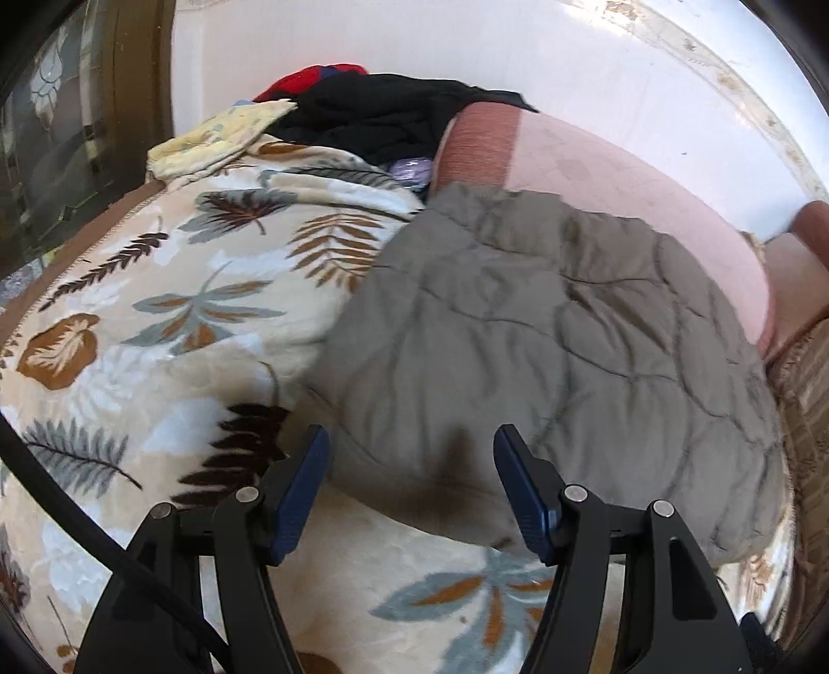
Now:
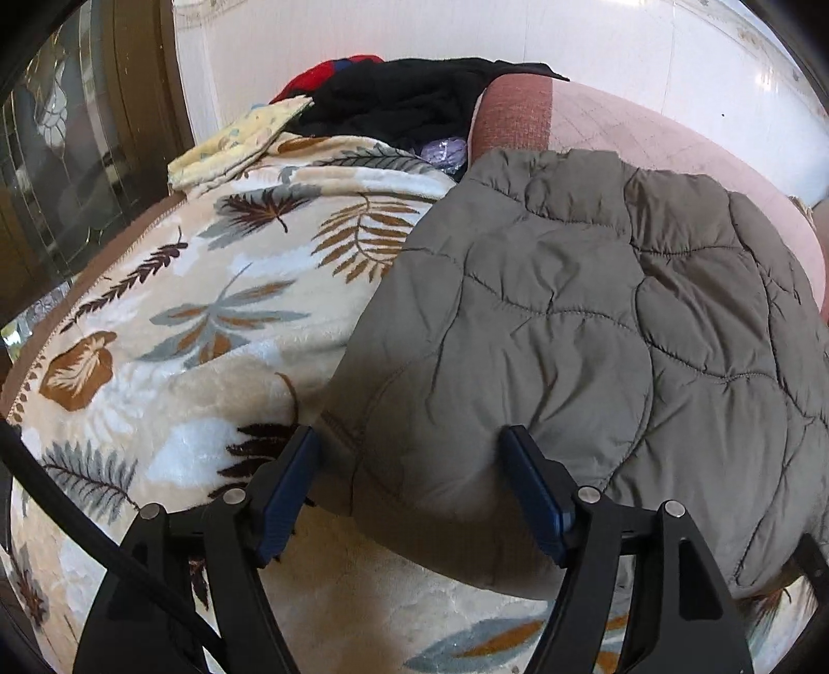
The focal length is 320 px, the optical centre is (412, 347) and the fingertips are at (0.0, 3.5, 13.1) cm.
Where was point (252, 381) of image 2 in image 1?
[240, 367]
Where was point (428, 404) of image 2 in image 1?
[390, 384]
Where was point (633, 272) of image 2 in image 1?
[558, 295]
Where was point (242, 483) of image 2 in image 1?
[231, 455]
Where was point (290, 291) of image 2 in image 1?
[268, 290]
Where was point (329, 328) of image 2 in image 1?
[305, 326]
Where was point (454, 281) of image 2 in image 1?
[412, 293]
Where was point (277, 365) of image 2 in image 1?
[261, 355]
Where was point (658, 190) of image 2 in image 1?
[591, 229]
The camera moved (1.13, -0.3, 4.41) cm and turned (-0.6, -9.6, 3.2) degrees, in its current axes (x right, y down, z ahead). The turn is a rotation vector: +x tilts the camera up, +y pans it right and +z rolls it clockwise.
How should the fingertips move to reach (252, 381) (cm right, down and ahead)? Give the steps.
Match in image 1: (240, 367)
Lens distortion: too large to triangulate
Depth by eye ≈ 17.3 cm
Right of the camera ≈ -9.5 cm
Down from the camera ≈ 2.0 cm
Offset = (right, down, depth) − fingertips = (-9.5, 2.0, 17.3) − (0.0, 3.5, 13.1) = (-9.5, -1.5, 4.2) cm
Between the fingers? no
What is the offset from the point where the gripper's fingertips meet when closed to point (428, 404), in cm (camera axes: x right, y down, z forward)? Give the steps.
Match in image 1: (390, 384)
Lens distortion: small
With the camera's turn undone = (390, 384) rotated by (0.6, 9.6, -3.2) degrees = (446, 380)
Disparity in y = 380 − 404 = -24 px
Pixels from centre = 380 − 347 = 33 px
Depth = (focal length × move down − pixels from centre × move ahead) ÷ disparity = (320 × (-0.3) − 33 × 4.41) ÷ (-24) = (-96 − 145.53) ÷ (-24) = -241.53 ÷ (-24) = 10.1 cm
Right of the camera = (x − centre x) × depth ÷ focal length = (428 − 412) × 10.1 ÷ 320 = 0.5 cm
Down from the camera = (y − centre y) × depth ÷ focal length = (404 − 347) × 10.1 ÷ 320 = 1.8 cm
Offset = (right, down, depth) − fingertips = (0.5, 1.8, 10.1) − (0.0, 3.5, 13.1) = (0.5, -1.7, -3.0) cm
Between the fingers? no
